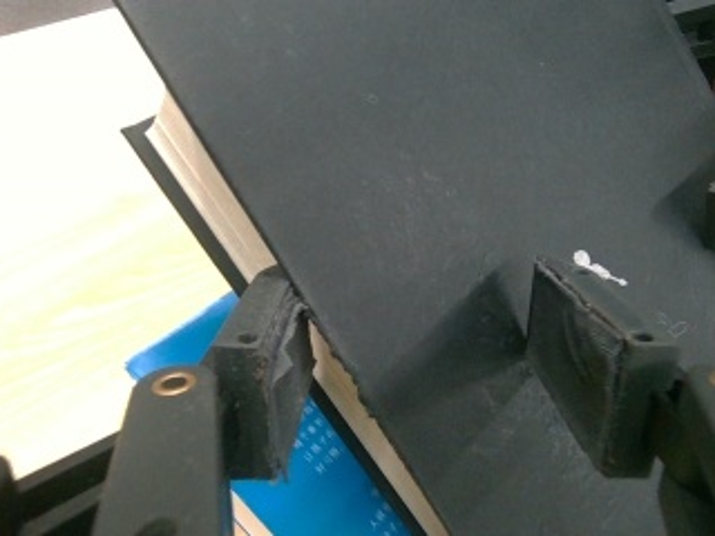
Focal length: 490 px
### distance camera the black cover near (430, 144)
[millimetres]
Approx. 115mm.

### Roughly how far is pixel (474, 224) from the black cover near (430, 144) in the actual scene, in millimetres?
Approx. 22mm.

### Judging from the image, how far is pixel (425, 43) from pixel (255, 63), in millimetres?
Approx. 43mm.

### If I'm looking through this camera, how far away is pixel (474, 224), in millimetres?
Approx. 116mm.

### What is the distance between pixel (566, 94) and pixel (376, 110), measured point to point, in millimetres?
Approx. 57mm.

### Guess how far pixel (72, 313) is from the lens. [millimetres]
Approx. 253mm.

